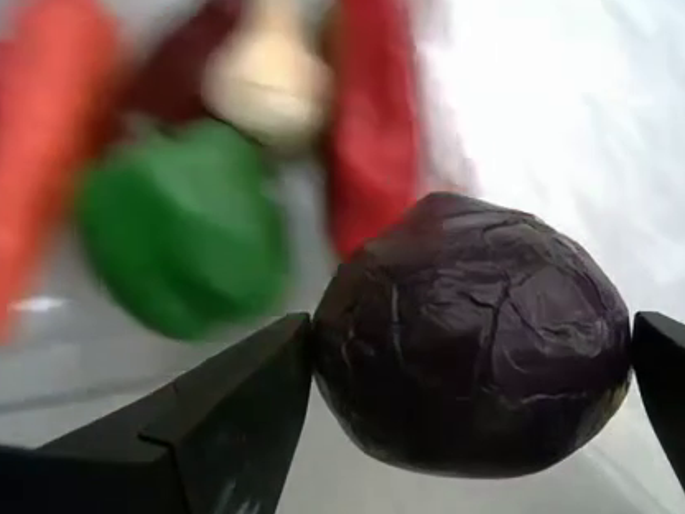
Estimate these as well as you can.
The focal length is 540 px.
**Question:** Suppose the image is mirrored so that its top and bottom trade places. Is the green pepper at pixel (185, 229) then on the right or left side?
**Answer:** left

**Question:** From the camera's view, which way should the carrot at pixel (37, 129) not be slid if it is meant to get closer to the green pepper at pixel (185, 229) sideways: right or left?
**Answer:** left

